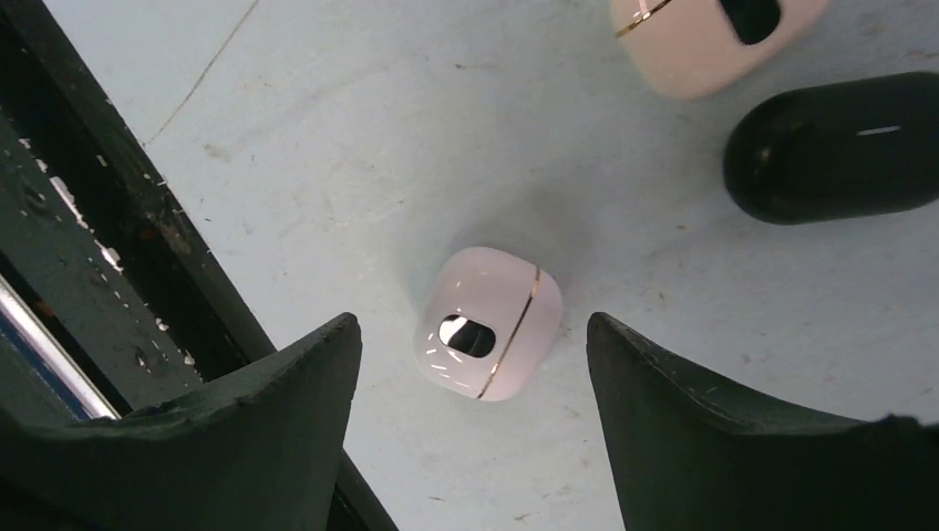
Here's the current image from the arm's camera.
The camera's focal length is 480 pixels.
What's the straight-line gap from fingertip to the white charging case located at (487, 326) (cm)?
0.7 cm
